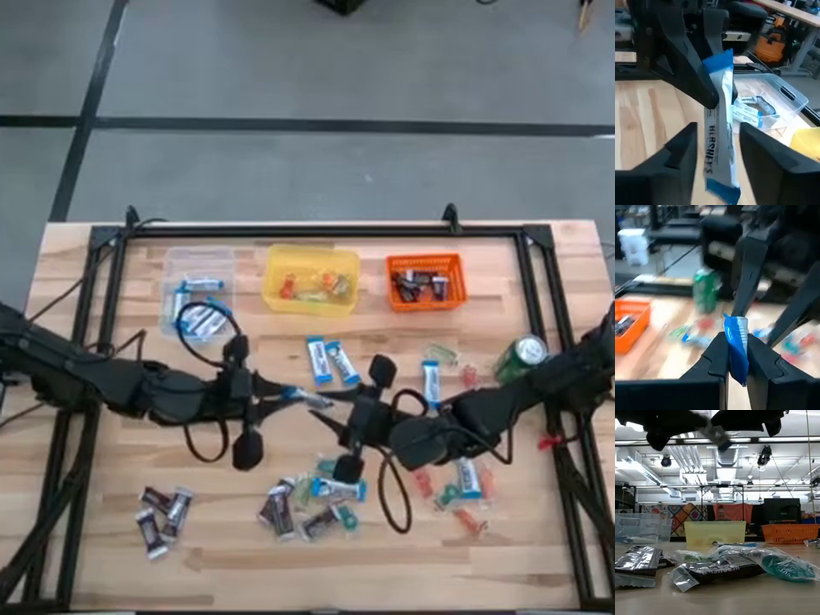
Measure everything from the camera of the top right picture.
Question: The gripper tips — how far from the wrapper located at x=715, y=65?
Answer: ~4.3 centimeters.

